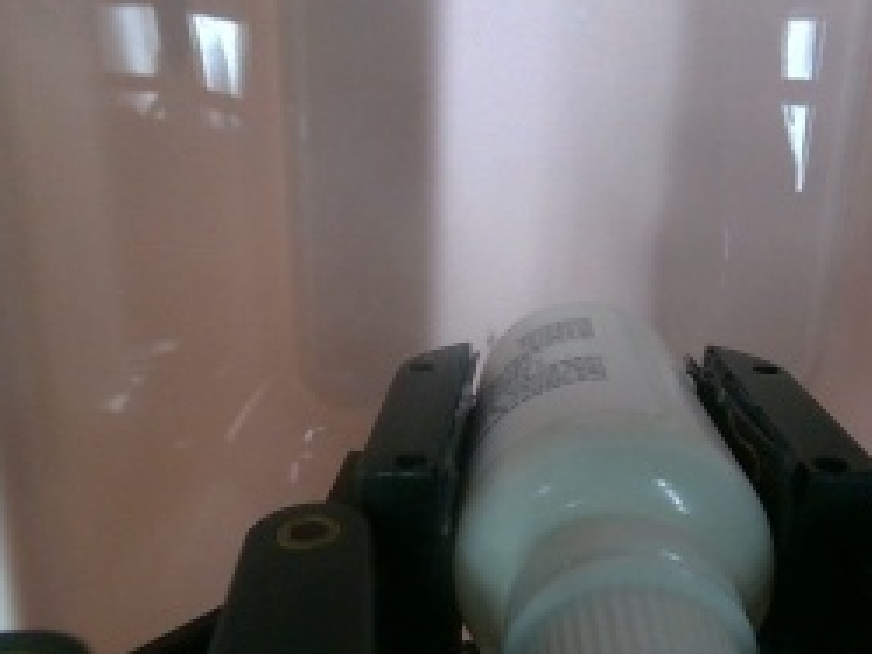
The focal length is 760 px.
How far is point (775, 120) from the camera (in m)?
0.189
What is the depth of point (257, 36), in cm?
17.4
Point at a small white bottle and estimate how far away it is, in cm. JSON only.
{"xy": [611, 543], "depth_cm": 6.6}
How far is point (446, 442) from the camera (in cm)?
8.0
